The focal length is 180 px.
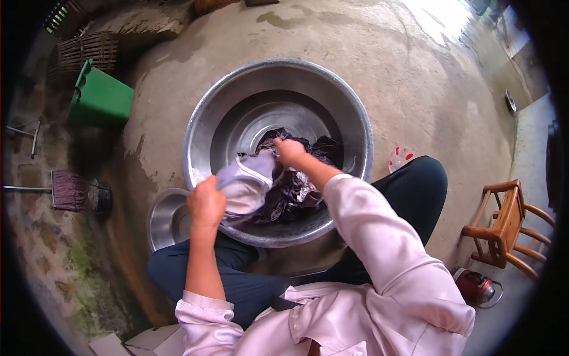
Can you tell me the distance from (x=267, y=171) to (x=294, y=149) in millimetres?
97

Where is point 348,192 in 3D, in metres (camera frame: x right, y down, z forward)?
(0.120, 0.046, 0.322)

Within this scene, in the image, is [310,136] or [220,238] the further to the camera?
[310,136]

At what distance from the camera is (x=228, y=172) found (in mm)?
409

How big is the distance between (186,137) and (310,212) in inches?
20.97

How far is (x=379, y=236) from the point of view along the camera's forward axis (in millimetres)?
228

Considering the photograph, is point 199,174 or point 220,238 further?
point 199,174

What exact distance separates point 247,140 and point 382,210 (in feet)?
2.006

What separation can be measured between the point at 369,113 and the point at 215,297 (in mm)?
845

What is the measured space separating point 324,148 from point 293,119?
0.180 metres

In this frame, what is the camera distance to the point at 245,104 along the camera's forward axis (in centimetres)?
73.6

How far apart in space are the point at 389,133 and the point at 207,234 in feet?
2.573

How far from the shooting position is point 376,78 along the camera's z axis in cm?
74.5

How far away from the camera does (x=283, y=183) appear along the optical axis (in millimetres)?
616

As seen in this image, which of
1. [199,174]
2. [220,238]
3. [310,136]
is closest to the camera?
[220,238]

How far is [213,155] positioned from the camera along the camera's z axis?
718 mm

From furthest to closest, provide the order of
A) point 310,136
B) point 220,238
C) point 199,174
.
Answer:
point 310,136 → point 199,174 → point 220,238

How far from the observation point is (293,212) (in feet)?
2.065

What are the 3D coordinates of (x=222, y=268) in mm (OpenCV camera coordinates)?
(-167, 278, 430)

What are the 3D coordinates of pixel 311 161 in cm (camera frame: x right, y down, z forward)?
(7.2, -1.4, 45.8)

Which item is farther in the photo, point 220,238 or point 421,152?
point 421,152

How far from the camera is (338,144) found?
68.5 centimetres

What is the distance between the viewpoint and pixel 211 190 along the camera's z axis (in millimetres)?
328
